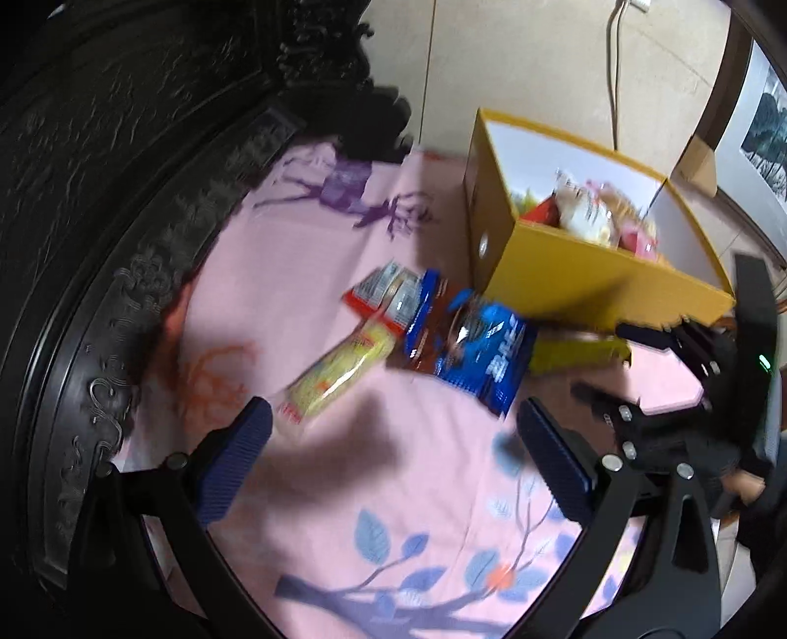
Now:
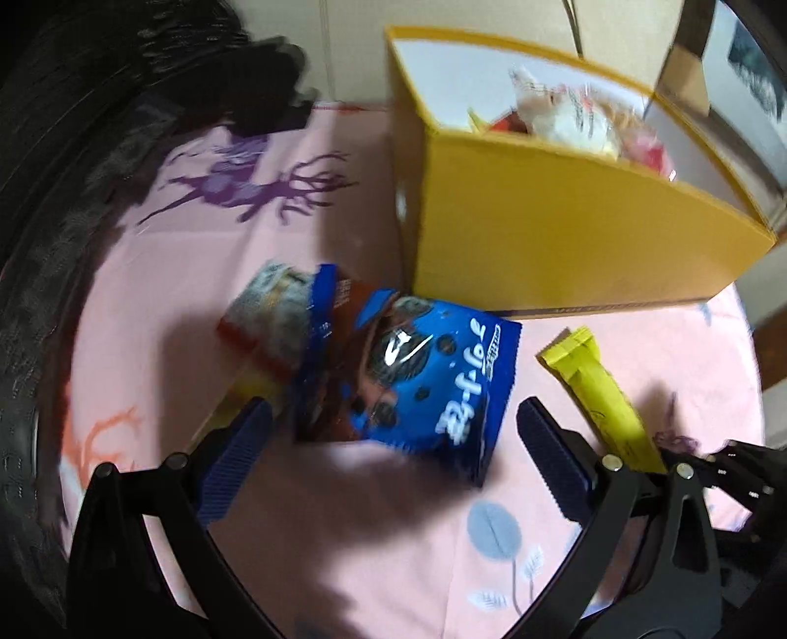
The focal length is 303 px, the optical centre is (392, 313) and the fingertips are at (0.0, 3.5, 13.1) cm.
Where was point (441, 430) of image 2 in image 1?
[488, 372]
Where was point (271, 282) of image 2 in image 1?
[394, 274]
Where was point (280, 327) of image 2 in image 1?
[397, 302]
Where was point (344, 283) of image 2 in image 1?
[444, 283]
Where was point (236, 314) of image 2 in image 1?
[365, 290]
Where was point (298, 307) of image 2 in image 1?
[412, 292]
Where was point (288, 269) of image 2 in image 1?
[404, 268]
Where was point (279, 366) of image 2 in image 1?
[394, 325]
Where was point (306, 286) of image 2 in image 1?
[417, 281]
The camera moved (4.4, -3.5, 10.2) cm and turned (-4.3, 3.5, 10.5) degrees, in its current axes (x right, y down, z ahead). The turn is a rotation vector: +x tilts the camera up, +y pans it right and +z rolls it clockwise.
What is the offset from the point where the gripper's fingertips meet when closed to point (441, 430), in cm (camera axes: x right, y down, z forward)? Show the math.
In image 1: (488, 372)
Lens distortion: small
Without the rotation = (488, 372) rotated by (4.3, -3.5, -10.5) degrees = (474, 332)
Disparity in y = 332 - 430 = -98 px
Pixels from centre = 332 - 313 = 19 px
Depth = (focal length * move down - pixels from centre * move ahead) / disparity = (303 * (-3.5) - 19 * 10.2) / (-98) = (-1060.5 - 193.8) / (-98) = -1254.3 / (-98) = 12.8 cm
Right of the camera ~ 2.2 cm
Down from the camera ~ 5.3 cm
From the fingertips = (right, down, depth) - fingertips = (2.2, 5.3, 12.8) - (0.0, 3.5, 13.1) = (2.2, 1.8, -0.3) cm
Between the fingers? maybe
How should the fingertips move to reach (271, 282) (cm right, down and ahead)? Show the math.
In image 1: (394, 274)
Lens distortion: too large to triangulate
Depth ~ 15.5 cm
Right of the camera ~ -6.6 cm
Down from the camera ~ -1.7 cm
From the fingertips = (right, down, depth) - fingertips = (-6.6, -1.7, 15.5) - (0.0, 3.5, 13.1) = (-6.6, -5.2, 2.4) cm
Between the fingers? no
